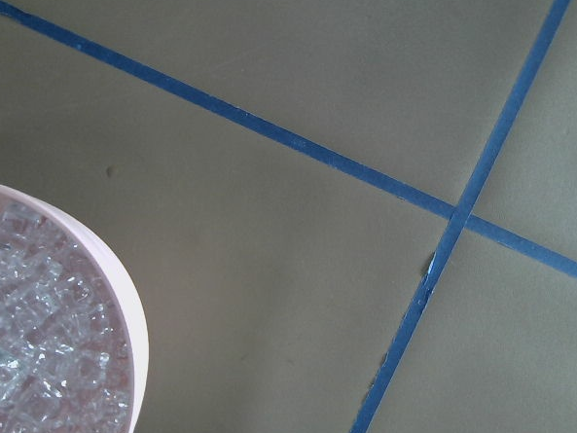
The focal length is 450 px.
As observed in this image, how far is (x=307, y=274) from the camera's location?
31.1 centimetres

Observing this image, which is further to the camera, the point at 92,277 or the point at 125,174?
the point at 125,174

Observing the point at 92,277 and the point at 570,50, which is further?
the point at 570,50

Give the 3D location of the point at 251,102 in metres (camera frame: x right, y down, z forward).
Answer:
(-0.026, -0.079, 0.310)

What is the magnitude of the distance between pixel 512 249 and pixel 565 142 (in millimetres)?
81

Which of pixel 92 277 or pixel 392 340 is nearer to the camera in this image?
pixel 92 277

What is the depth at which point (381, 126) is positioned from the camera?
1.005 feet

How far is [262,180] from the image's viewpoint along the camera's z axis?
31.1 centimetres

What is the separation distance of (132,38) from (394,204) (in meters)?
0.215

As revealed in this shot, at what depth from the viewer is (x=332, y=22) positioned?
0.307 meters

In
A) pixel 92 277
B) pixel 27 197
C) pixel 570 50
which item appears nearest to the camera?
pixel 27 197

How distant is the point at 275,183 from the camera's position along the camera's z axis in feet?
1.019

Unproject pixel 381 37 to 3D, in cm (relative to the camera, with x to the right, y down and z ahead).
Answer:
(6.4, -12.2, 30.5)

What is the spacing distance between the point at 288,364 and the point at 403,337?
8.1cm

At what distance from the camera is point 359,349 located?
0.310 meters

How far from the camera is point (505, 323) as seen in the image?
0.306 meters

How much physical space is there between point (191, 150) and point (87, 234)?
97 millimetres

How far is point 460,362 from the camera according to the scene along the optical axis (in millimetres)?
308

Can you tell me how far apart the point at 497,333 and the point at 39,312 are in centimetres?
29.4

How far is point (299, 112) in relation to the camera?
30.9 centimetres

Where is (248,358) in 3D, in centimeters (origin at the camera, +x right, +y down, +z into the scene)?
(-2.8, 9.8, 31.3)

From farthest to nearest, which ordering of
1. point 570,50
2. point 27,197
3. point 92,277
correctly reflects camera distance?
point 570,50
point 92,277
point 27,197

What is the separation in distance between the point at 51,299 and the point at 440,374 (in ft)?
0.839
